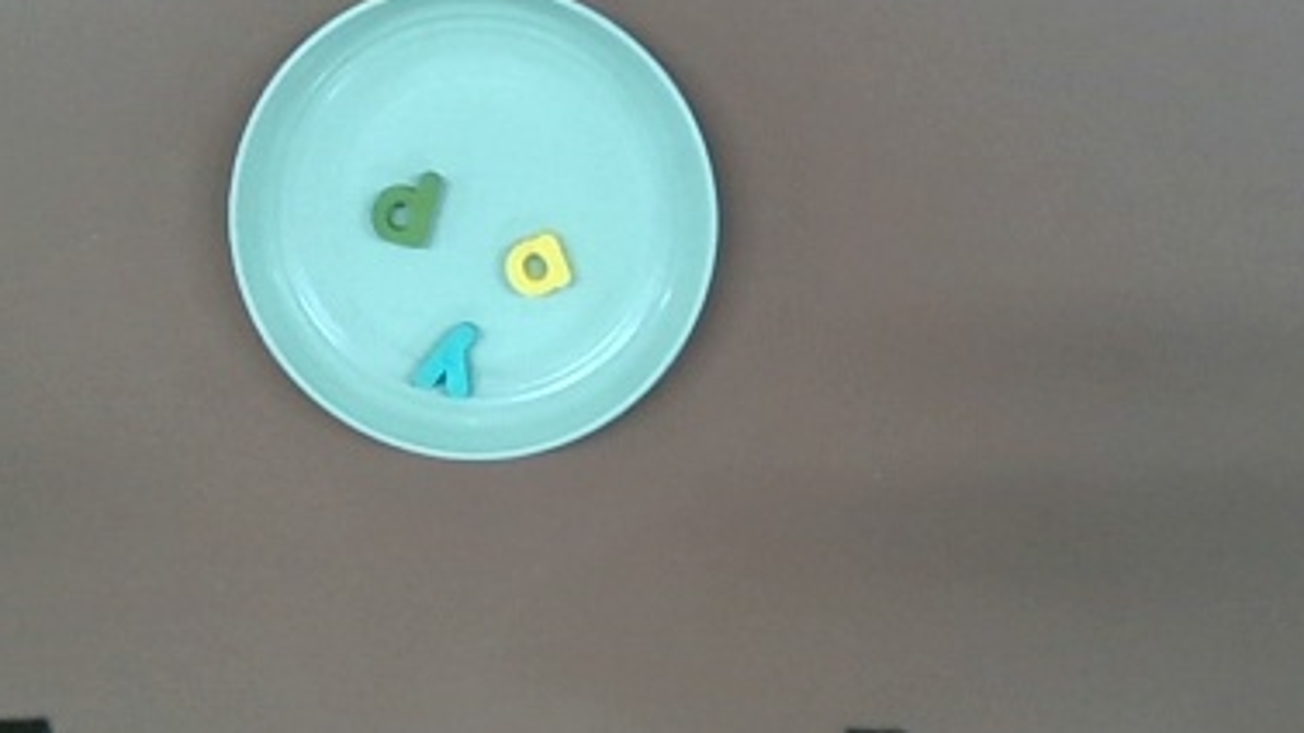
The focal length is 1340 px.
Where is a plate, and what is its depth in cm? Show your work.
Position in the image: (565, 223)
Edge pixels: (230, 219), (717, 219)
Size in the image = 717 - 230 = 487 px
True size ≈ 19.9 cm
Distance = focal length · true size / size in the image = 1340 · 19.9 / 487 = 54.8 cm
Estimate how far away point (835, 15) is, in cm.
54.6
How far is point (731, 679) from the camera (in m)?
0.609
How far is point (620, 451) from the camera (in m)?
0.588
